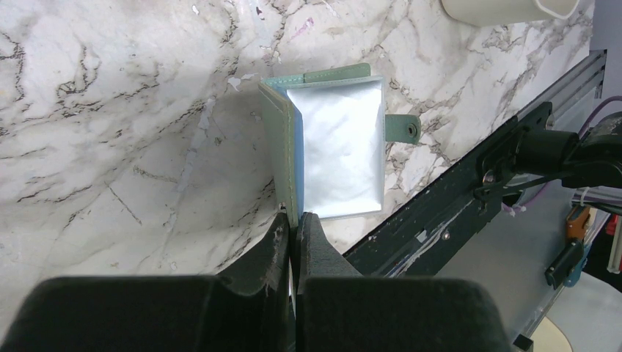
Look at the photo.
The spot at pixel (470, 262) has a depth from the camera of 45.2 cm.
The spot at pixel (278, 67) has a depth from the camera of 21.3 cm.
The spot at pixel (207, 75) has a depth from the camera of 18.8 cm.
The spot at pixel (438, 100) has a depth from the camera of 32.4 cm.
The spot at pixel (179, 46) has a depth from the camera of 17.5 cm.
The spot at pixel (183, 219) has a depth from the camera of 20.0 cm.
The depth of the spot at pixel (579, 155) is 36.8 cm.
